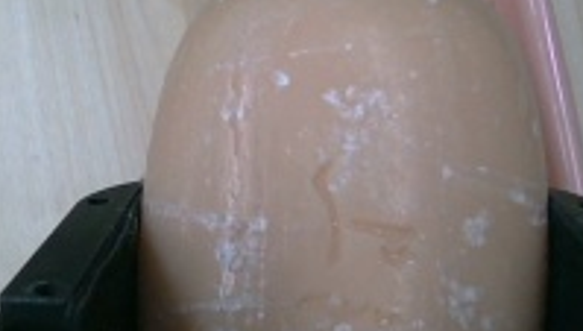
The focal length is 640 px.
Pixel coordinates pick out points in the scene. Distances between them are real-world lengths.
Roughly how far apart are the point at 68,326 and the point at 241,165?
0.03 meters

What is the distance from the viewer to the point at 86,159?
19.3cm

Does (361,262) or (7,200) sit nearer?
(361,262)

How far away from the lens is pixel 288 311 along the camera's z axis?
0.07 meters

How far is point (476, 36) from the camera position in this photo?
0.08 m

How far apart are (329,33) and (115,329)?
44 millimetres

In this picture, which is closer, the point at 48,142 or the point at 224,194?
the point at 224,194

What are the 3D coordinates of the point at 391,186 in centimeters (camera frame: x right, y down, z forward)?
(1.1, 0.2, 7.4)

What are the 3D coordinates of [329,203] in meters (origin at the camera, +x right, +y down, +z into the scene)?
(0.004, 0.004, 0.074)

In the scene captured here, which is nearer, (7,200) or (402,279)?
(402,279)

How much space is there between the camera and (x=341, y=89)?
0.247 feet

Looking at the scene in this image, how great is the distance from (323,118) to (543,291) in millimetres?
38

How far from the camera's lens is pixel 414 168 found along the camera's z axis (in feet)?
0.24

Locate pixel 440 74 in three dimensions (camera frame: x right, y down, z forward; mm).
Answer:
(18, -11, 77)

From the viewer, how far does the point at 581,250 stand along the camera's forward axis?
0.260 feet

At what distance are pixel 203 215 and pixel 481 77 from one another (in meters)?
0.04

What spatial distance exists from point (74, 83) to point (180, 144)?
13.1cm

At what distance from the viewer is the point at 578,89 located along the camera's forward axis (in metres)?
0.20

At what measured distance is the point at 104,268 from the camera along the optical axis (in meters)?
0.07

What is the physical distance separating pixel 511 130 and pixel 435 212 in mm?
16

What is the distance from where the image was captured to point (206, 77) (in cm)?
7.9
